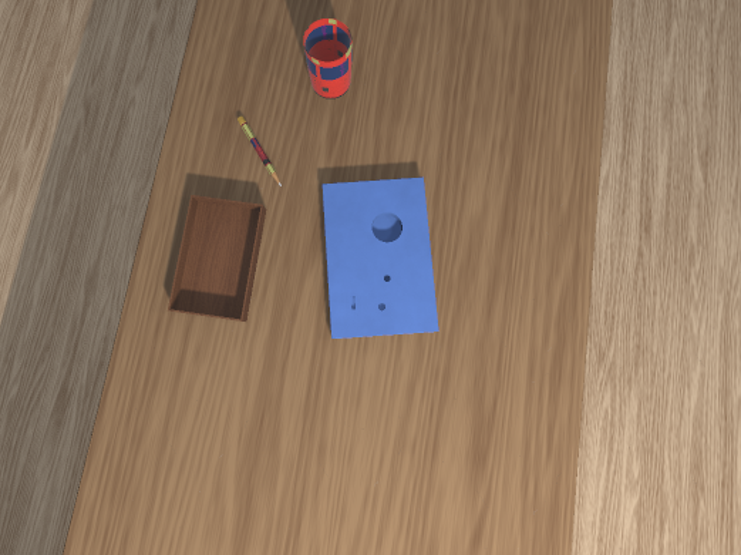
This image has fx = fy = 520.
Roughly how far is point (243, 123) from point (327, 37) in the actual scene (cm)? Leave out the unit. 16
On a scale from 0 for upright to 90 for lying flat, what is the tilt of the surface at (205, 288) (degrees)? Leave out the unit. 90
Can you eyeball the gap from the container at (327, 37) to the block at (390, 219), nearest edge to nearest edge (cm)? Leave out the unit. 13
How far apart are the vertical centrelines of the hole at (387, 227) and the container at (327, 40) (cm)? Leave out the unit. 23
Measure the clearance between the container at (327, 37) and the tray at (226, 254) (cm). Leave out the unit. 17
